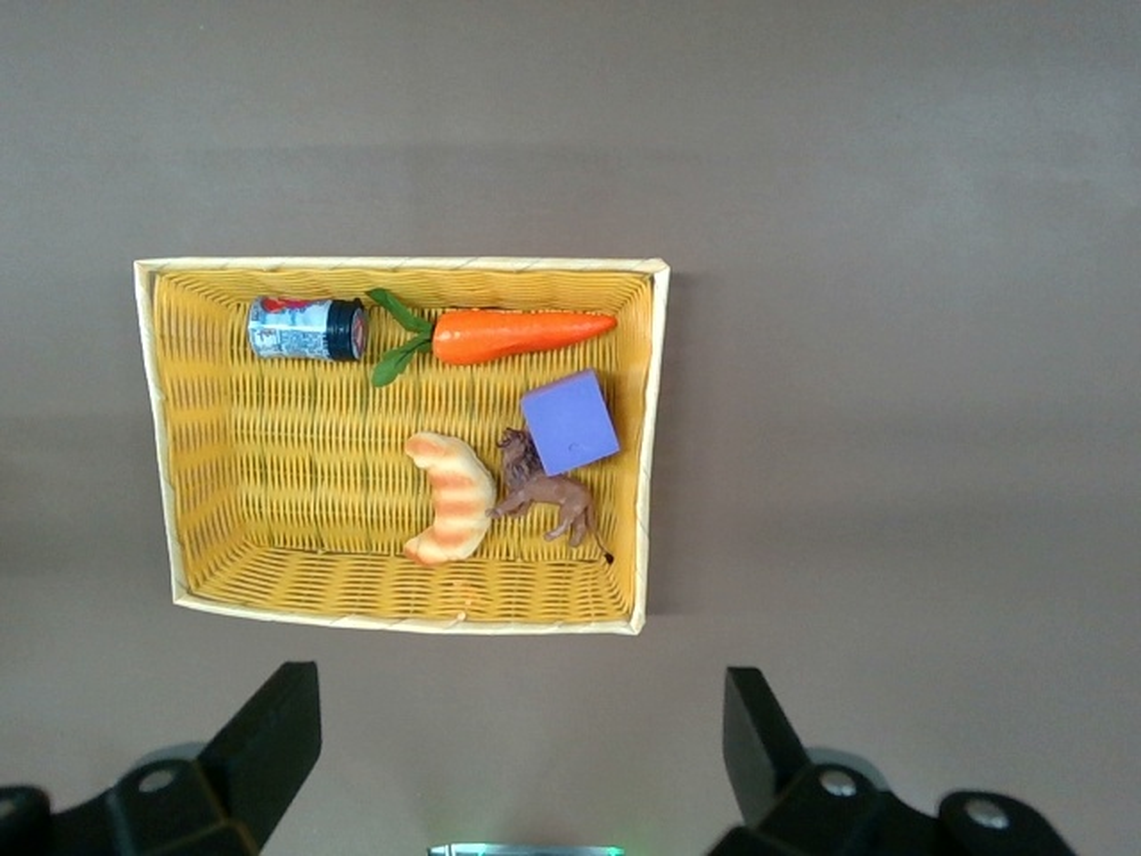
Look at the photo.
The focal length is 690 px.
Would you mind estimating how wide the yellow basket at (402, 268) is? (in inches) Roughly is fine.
Approx. 15 inches
